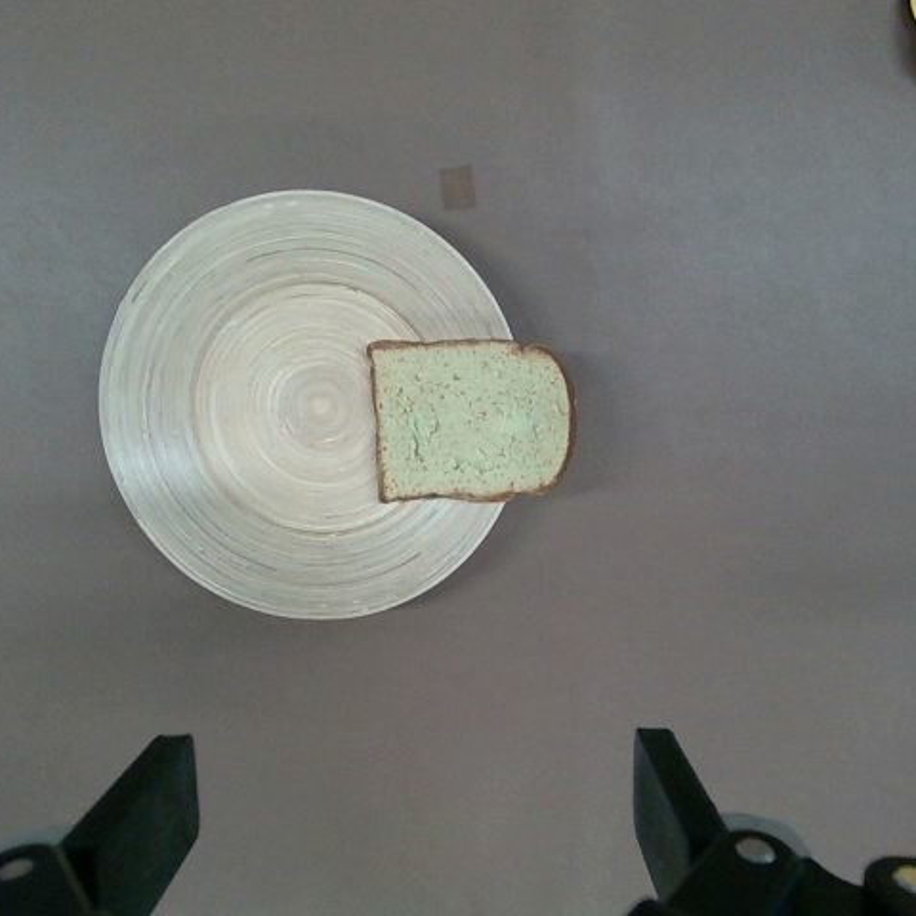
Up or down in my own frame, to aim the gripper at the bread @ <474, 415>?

Shift up.

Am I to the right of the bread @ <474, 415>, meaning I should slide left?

no

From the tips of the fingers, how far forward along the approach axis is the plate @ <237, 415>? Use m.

0.399 metres forward.

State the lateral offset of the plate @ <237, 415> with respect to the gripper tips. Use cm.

About 16.2 centimetres to the left, I think.

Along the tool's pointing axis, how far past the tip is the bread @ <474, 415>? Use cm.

34.7 centimetres forward.

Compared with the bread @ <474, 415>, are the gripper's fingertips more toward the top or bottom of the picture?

The gripper's fingertips are nearer the bottom of the picture than the bread @ <474, 415>.

